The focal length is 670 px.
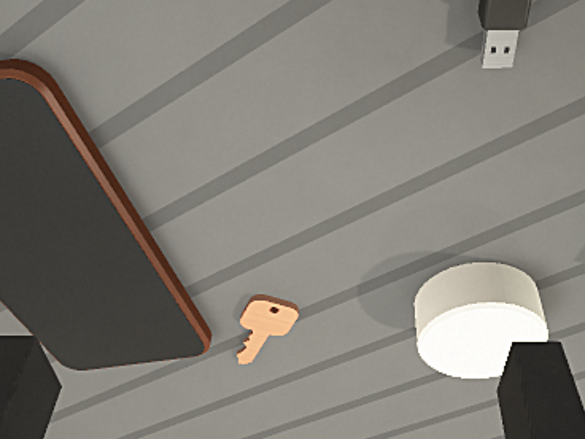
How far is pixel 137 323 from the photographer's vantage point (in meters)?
0.272

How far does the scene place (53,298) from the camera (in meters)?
0.263

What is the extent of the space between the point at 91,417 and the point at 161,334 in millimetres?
99

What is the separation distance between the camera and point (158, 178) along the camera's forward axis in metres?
0.228

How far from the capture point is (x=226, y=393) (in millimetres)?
322

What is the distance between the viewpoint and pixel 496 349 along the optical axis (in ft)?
0.814

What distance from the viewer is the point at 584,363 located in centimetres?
29.0

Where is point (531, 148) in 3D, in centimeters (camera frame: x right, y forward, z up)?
(7.6, 20.8, 2.2)

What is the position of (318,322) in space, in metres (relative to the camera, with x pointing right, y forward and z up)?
(0.011, 0.278, -0.043)

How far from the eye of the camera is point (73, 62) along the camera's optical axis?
7.80 inches

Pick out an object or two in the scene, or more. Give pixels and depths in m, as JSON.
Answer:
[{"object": "cylinder", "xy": [476, 318], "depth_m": 0.236}, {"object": "phone", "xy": [29, 210], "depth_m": 0.230}, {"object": "key", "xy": [264, 322], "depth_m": 0.275}]

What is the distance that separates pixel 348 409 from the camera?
1.075 ft
